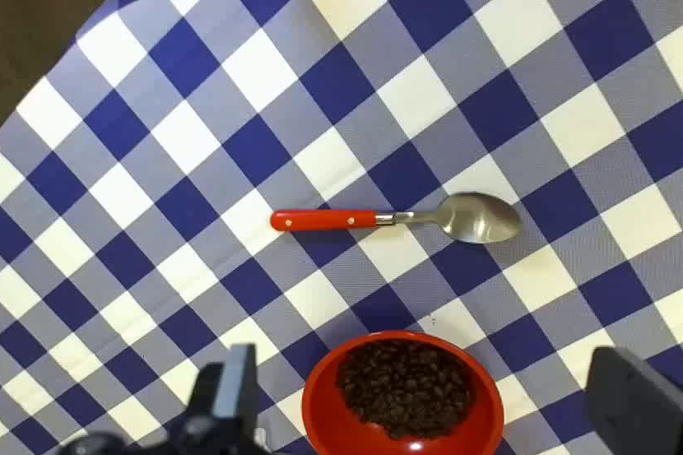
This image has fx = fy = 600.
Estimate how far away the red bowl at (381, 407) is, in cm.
49.3
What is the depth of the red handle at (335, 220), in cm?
48.0
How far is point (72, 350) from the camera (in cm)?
59.9
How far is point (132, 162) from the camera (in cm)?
49.8
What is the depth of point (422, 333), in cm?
47.5
